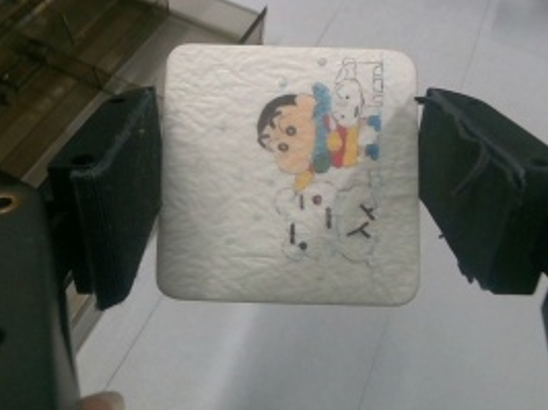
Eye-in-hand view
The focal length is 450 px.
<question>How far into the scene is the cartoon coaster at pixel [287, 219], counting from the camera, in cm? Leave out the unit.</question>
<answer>9.0</answer>
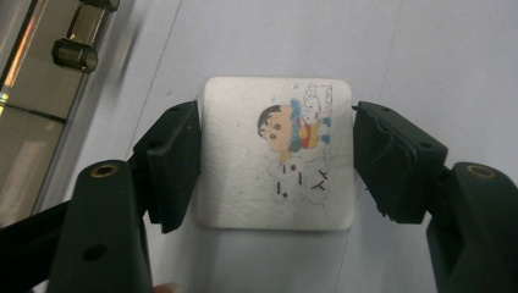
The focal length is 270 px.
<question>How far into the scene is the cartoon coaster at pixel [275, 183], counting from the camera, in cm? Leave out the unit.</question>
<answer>8.9</answer>
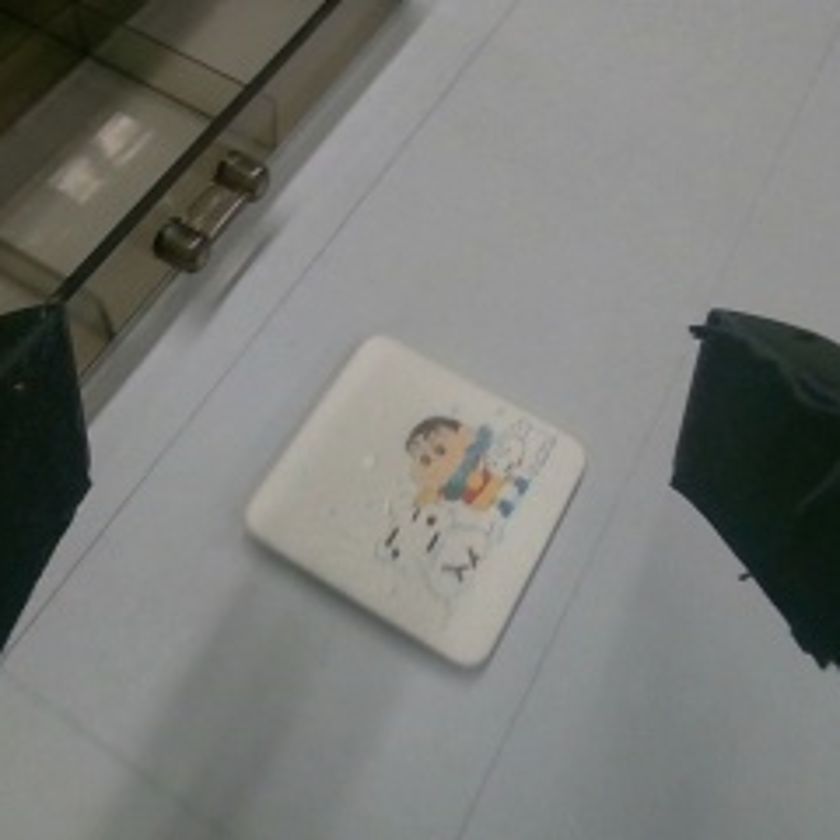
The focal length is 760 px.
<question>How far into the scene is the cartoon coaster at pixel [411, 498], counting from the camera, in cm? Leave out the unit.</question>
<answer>16.4</answer>
